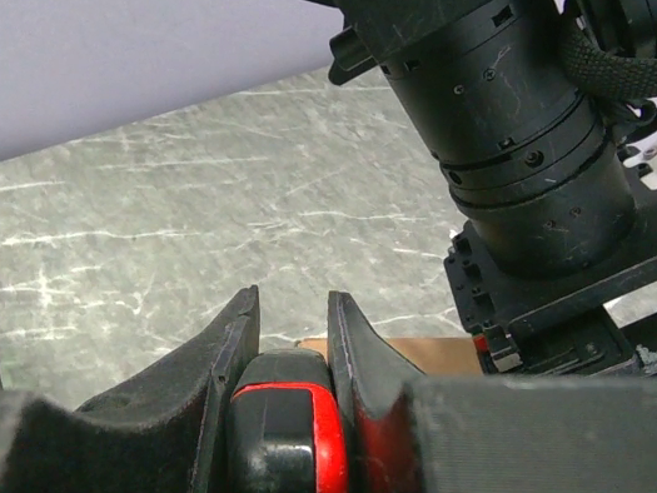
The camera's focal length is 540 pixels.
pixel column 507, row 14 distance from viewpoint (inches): 5.9
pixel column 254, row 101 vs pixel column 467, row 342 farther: pixel column 254, row 101
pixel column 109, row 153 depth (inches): 24.1
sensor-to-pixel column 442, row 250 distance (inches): 21.7
